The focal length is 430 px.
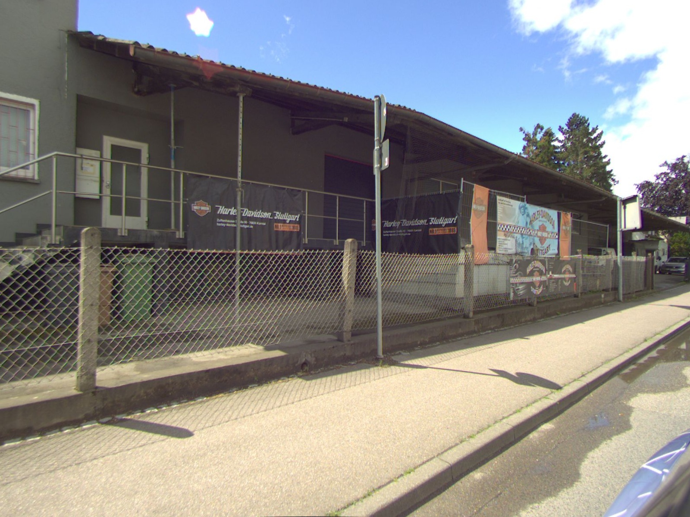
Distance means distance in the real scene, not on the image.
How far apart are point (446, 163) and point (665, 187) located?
7035 cm

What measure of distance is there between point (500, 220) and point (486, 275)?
1.51 meters

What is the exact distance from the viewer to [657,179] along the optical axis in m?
69.8

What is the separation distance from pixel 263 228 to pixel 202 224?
53.6 inches

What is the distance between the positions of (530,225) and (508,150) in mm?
2086

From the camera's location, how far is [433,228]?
10010mm

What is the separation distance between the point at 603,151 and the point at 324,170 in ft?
259

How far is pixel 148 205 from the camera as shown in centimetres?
915

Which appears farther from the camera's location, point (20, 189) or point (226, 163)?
point (226, 163)

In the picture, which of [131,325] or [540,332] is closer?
[131,325]

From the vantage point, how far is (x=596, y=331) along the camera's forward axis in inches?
333

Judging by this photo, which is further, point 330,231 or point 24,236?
point 330,231

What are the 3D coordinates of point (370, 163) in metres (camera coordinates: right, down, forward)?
(0.81, -2.99, 14.13)

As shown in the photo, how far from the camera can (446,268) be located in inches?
387

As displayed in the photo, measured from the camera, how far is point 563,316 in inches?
401

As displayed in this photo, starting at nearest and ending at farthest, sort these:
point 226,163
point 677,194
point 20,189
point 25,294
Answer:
point 25,294 → point 20,189 → point 226,163 → point 677,194

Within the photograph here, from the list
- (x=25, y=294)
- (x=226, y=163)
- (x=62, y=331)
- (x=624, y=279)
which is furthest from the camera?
(x=624, y=279)

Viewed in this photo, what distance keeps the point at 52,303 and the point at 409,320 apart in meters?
5.60

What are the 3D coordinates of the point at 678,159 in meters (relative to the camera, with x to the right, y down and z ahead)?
(49.96, -14.38, 68.46)

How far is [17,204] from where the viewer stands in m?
7.02

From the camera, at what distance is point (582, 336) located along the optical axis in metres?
7.83

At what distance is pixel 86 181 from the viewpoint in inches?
320

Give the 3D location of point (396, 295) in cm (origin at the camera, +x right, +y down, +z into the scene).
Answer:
(126, 89, 1078)
